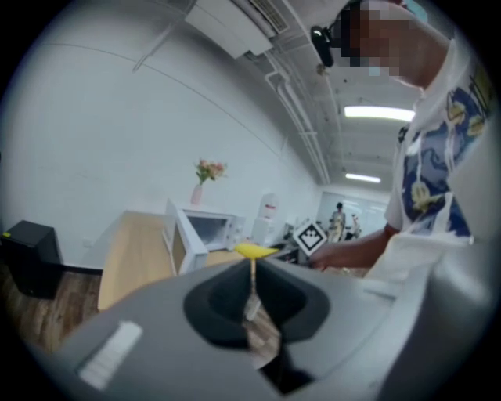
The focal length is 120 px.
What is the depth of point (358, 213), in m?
4.129
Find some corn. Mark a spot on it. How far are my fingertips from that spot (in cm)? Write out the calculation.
Where the fingertips would meet: pixel (259, 255), depth ≈ 11.0 cm
Corn: pixel (254, 251), depth ≈ 31.5 cm
Ahead = object depth − fingertip depth = 31.5 − 11.0 = 20.5 cm
Right of the fingertips ≈ 0.0 cm
Down from the fingertips ≈ 8.7 cm
Total distance = √(ahead² + right² + down²) = √(20.5² + 0.0² + 8.7²) = 22.3 cm
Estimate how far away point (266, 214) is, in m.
2.117
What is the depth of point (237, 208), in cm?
180.0
